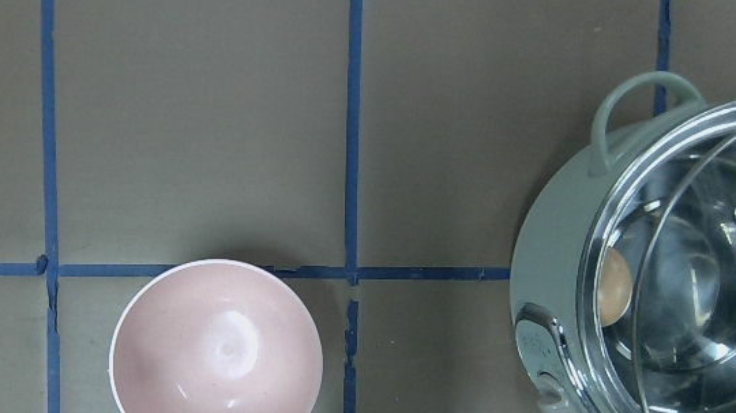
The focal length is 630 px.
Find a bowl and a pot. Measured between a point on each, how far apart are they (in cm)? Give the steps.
Bowl: at (216, 360), depth ≈ 50.2 cm
Pot: at (622, 292), depth ≈ 43.8 cm
Offset across the image ≈ 29.6 cm
Depth offset = 50.2 − 43.8 = 6.4 cm
Distance = √(offset across the image² + depth offset²) = √(29.6² + 6.4²) = 30.3 cm
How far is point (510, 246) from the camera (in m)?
0.504
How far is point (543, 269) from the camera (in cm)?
42.6
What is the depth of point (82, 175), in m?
0.493
